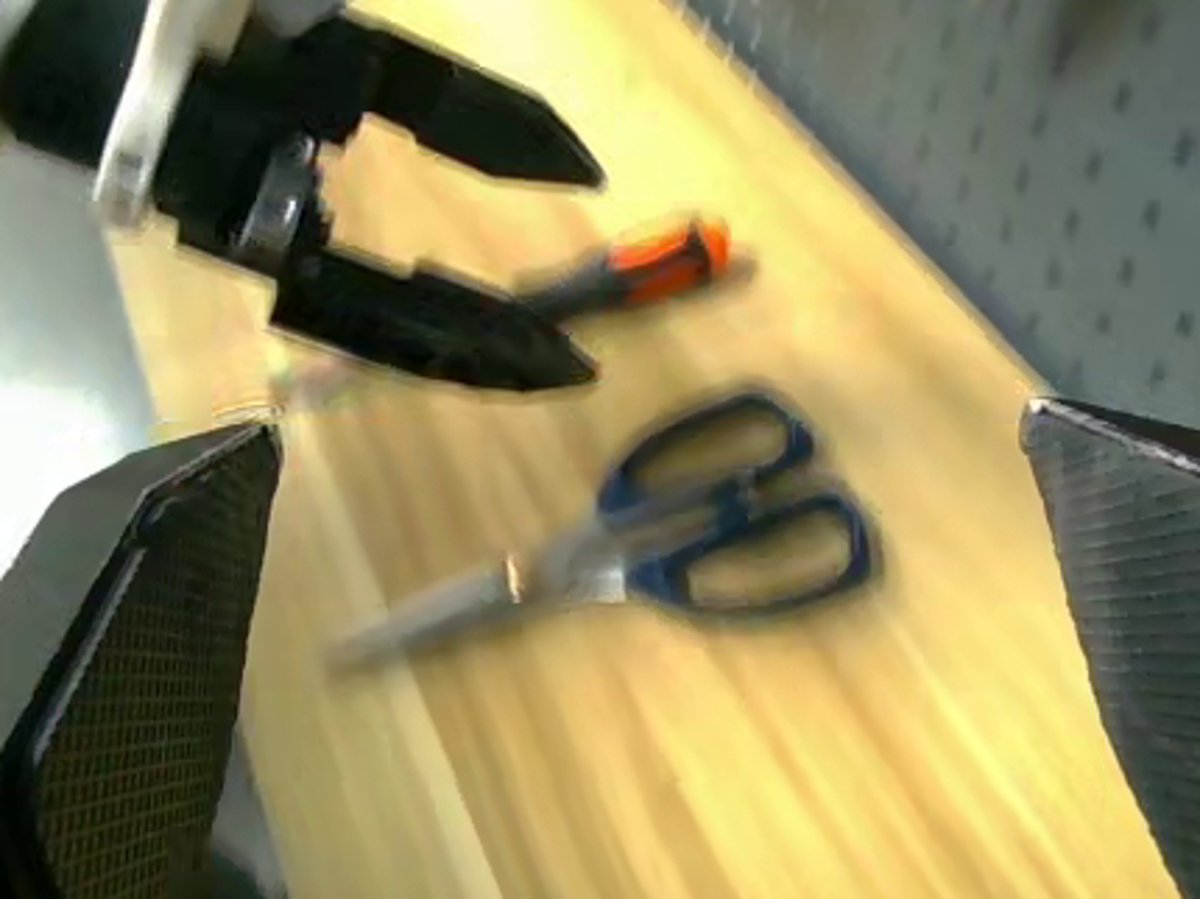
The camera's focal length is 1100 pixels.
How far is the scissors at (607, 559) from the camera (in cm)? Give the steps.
True size ~ 16.9 cm
Opposite edges: (330, 658), (829, 480)
Size in the image = sqrt((829 - 330)**2 + (658 - 480)**2) = 530 px
Distance = focal length * true size / size in the image = 1100 * 16.9 / 530 = 35.1 cm
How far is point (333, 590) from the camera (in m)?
0.351
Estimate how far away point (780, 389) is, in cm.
38.7
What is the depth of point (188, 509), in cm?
8.1
